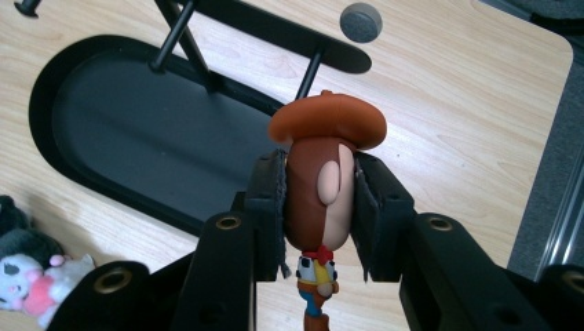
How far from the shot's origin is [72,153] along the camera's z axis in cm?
31.2

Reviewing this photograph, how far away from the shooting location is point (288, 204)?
0.091 m

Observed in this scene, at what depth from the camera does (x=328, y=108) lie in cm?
8.8

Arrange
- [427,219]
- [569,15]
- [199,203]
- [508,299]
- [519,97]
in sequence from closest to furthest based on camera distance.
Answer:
1. [508,299]
2. [427,219]
3. [199,203]
4. [519,97]
5. [569,15]

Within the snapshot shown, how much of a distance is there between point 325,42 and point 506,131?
0.306 meters

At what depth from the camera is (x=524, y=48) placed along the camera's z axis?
0.350m

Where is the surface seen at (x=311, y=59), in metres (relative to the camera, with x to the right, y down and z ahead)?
(0.010, -0.051, 0.145)

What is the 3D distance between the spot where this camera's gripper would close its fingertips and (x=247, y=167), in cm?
21.3

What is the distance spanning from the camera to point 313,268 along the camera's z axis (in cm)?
8.9

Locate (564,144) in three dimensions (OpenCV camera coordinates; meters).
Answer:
(0.950, -0.074, 1.037)

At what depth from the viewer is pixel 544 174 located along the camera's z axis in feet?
3.353

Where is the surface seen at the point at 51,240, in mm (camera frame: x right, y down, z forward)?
(-229, 72, 283)

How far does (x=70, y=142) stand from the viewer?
313 millimetres

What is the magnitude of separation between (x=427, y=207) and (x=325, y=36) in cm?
25.6

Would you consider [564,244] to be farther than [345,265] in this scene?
Yes

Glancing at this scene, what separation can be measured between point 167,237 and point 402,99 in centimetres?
29.5

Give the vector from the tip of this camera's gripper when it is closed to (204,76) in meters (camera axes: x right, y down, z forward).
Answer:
(-0.092, -0.091, 0.173)

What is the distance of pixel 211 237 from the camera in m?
0.067

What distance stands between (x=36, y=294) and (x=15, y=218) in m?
0.077

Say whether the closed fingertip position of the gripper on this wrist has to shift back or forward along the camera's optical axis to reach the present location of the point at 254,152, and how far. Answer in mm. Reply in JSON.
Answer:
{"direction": "forward", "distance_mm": 208}

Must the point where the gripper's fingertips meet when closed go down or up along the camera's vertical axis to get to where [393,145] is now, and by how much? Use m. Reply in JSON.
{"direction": "up", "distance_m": 0.028}

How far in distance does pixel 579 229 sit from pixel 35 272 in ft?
4.701

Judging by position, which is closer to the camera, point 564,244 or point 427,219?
point 427,219

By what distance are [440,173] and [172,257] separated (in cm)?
30.0

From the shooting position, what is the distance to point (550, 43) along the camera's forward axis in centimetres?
35.2

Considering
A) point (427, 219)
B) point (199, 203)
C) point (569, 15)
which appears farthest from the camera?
point (569, 15)

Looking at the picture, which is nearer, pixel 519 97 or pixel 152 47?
pixel 152 47
